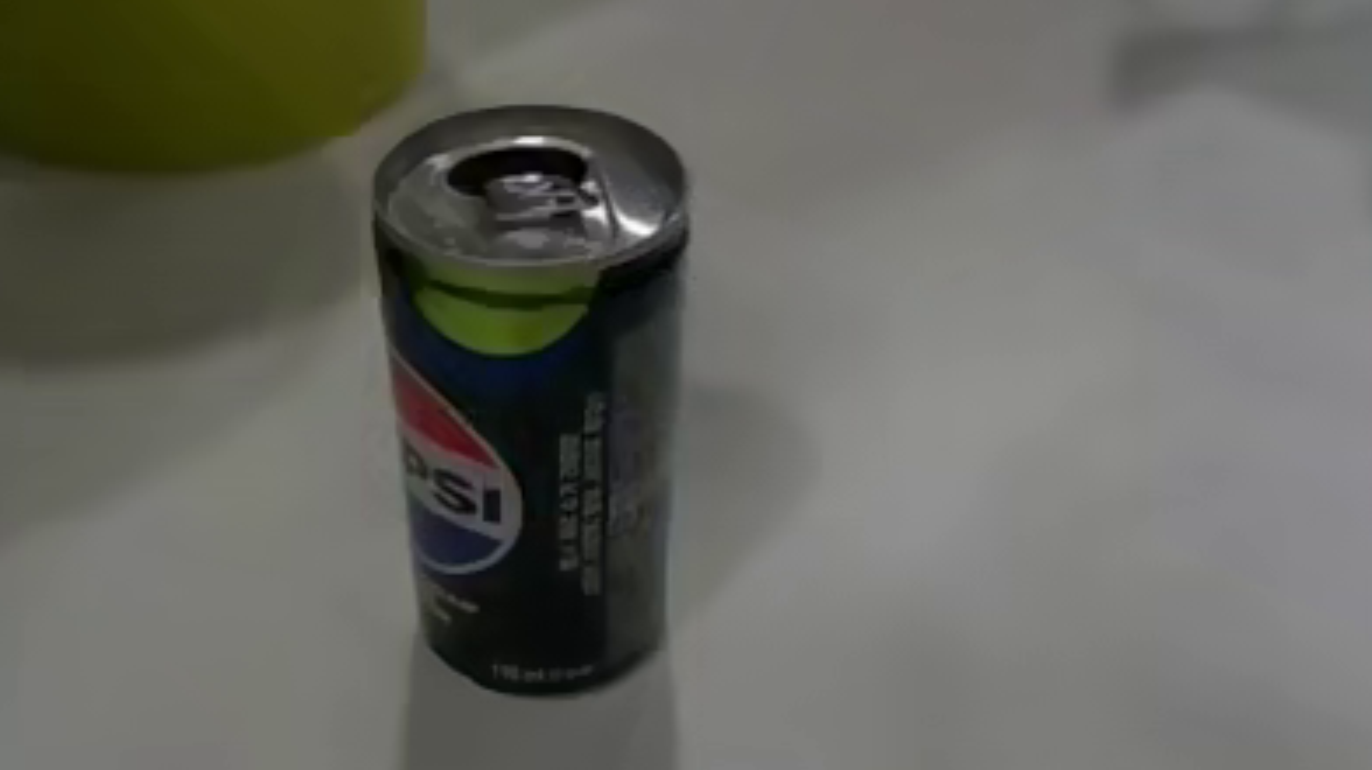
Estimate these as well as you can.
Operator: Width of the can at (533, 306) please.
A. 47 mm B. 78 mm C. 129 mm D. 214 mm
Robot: A
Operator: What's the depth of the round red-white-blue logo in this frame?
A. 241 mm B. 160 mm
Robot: A
